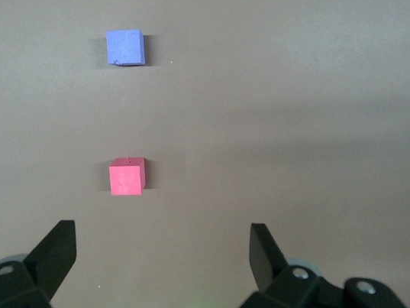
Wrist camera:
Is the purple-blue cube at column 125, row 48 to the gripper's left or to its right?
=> left
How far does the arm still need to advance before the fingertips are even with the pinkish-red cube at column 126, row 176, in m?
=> 0.406
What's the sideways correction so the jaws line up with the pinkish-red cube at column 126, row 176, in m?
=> 0.097 to the left
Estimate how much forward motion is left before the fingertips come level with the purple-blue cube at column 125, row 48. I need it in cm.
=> 38.6
